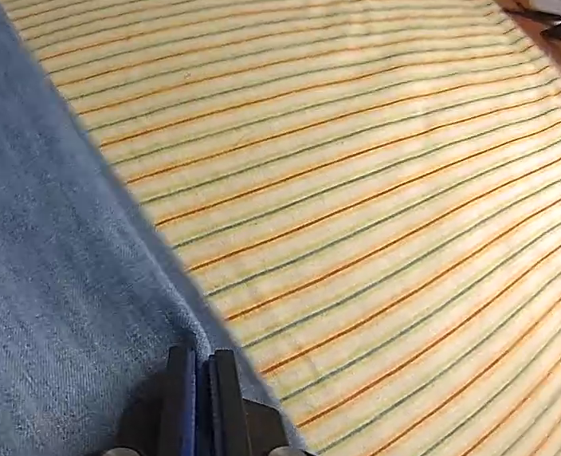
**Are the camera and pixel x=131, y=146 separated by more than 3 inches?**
yes

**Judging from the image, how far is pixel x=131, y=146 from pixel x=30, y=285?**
That's roughly 2.6 inches.

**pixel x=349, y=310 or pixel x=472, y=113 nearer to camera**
Looks like pixel x=349, y=310.

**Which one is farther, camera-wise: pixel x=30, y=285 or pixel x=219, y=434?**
Pixel x=30, y=285 is farther.

